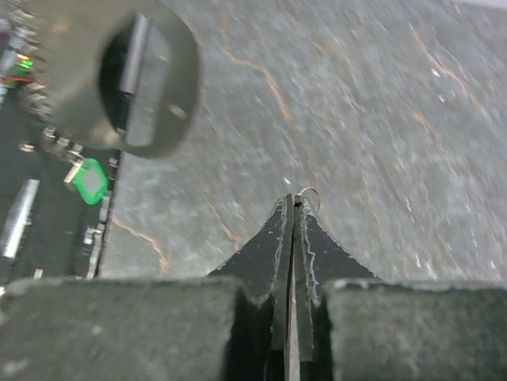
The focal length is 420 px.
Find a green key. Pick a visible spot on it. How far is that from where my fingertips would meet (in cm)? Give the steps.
Where the fingertips would meet: at (293, 205), depth: about 15.0 cm
Green key: at (87, 180), depth: about 36.7 cm
Ahead = object depth - fingertip depth = 36.7 - 15.0 = 21.7 cm
Right of the fingertips: about -18.6 cm
Down from the fingertips: about 0.3 cm
Distance = sqrt(ahead^2 + right^2 + down^2) = sqrt(21.7^2 + (-18.6)^2 + 0.3^2) = 28.6 cm
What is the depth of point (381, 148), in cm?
47.2
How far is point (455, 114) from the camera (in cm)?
53.4
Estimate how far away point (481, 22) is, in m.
0.671
